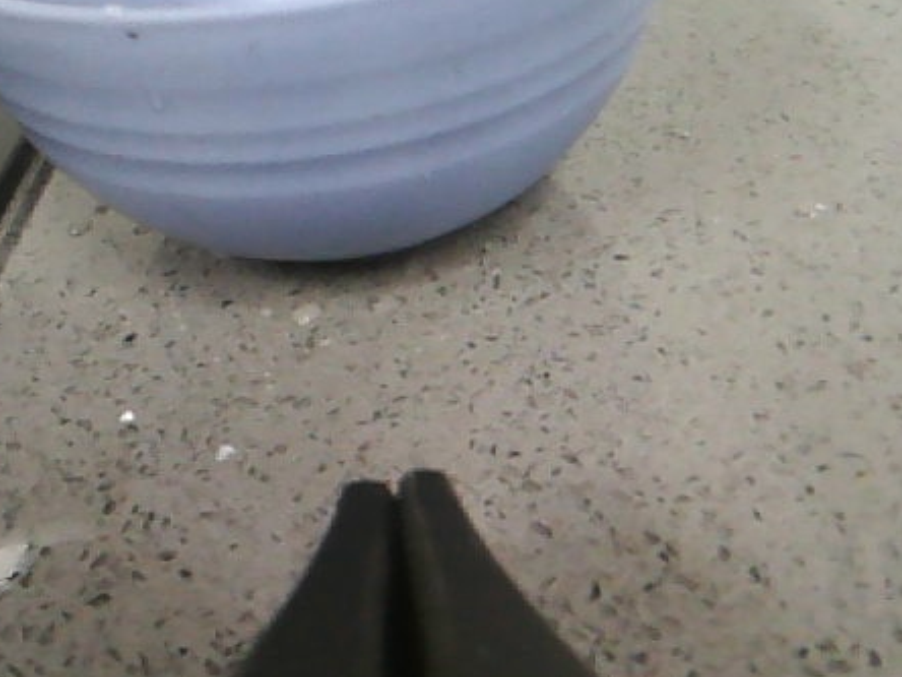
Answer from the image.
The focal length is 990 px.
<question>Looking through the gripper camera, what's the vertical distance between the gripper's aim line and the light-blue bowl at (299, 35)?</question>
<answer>Up by 5.5 centimetres.</answer>
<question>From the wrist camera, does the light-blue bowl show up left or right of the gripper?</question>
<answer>Left.</answer>
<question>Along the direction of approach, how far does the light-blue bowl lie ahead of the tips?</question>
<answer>About 3.9 centimetres.</answer>
